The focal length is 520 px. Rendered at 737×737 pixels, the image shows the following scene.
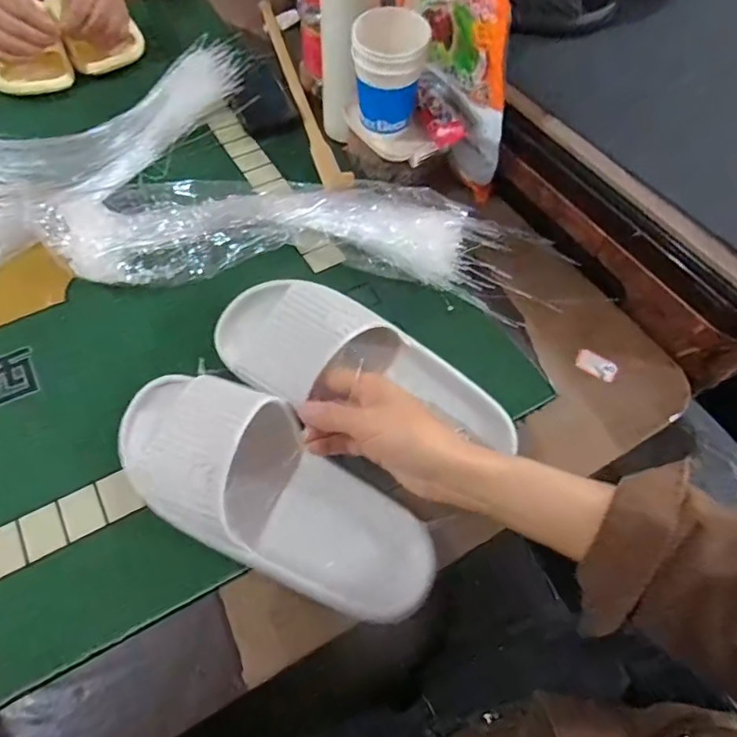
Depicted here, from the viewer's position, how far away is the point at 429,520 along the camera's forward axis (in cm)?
40.2

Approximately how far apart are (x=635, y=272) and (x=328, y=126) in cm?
40.3

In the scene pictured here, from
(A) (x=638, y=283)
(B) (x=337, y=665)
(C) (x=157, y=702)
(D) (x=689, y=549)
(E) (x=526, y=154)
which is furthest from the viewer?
(E) (x=526, y=154)

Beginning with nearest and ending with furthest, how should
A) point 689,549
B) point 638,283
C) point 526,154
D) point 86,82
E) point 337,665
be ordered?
point 689,549 < point 337,665 < point 638,283 < point 526,154 < point 86,82

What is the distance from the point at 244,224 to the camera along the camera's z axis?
0.54m

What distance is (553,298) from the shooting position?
536 mm

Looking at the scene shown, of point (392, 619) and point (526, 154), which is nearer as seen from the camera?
point (392, 619)

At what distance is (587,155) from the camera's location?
1.690 feet

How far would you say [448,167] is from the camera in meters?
0.62

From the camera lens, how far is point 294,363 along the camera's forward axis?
40.5 centimetres

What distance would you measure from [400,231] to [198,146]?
0.31 metres

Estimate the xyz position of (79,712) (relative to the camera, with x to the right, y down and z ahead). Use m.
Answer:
(-0.195, 0.231, 0.332)

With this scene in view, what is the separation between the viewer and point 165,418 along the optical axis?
0.40 metres

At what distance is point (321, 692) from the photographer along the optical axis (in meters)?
0.44

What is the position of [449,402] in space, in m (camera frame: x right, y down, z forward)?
(0.065, 0.027, 0.422)

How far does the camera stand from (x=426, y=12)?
0.52 meters

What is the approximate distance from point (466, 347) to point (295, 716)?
37.0 centimetres

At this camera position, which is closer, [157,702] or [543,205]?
[157,702]

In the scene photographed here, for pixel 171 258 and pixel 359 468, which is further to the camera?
pixel 171 258

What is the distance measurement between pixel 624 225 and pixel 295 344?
0.33 meters

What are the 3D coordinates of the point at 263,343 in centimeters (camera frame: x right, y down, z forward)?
(-8.8, -2.1, 43.0)

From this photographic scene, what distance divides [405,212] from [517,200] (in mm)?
178
